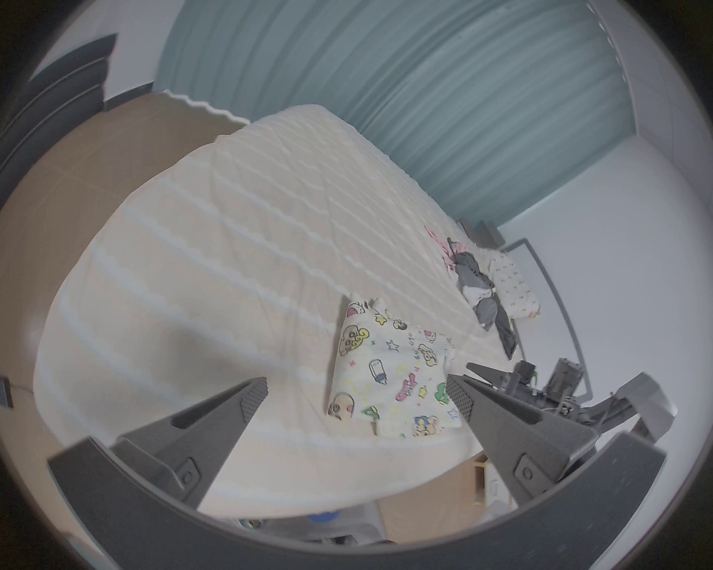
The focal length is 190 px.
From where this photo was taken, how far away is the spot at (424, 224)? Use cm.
81 cm.
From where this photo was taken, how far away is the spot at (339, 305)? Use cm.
32 cm.
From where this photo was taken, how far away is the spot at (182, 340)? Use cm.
16 cm.
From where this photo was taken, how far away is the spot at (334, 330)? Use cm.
29 cm.
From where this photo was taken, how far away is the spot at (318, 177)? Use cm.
46 cm.
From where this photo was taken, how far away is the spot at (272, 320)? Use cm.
23 cm.
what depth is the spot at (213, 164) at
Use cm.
27 cm.
